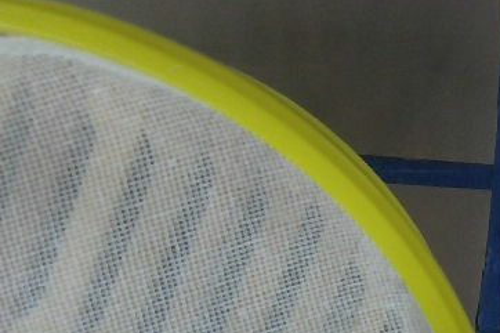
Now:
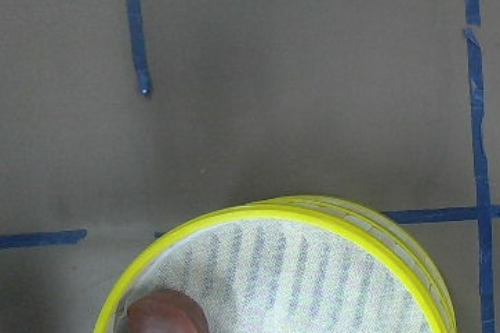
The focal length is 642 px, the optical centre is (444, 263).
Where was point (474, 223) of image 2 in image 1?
[485, 195]
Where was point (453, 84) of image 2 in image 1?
out of view
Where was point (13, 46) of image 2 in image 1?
out of view
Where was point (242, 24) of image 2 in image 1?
out of view
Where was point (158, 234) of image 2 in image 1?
out of view
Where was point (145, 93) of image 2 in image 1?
out of view
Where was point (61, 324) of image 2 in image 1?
out of view
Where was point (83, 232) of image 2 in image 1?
out of view
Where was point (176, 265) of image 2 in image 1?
out of view
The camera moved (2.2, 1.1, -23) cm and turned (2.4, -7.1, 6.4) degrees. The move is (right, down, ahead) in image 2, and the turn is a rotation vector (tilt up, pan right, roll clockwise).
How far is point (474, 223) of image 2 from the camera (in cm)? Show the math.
Match in image 1: (485, 195)
Lens distortion: small
Without the rotation = (485, 195) rotated by (-2.4, 7.1, -6.4) degrees = (559, 213)
Disparity in x = 559 − 474 = 85 px
Pixels from centre = 559 − 444 = 115 px
Depth = (focal length × move right − pixels from centre × move ahead) / disparity = (642 × 2.2 − 115 × (-23)) / 85 = (1412.4 − (-2645)) / 85 = 4057.4 / 85 = 47.7 cm
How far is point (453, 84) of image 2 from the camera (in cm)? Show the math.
Match in image 1: out of view, so can't triangulate
Estimated depth ≈ 46.2 cm
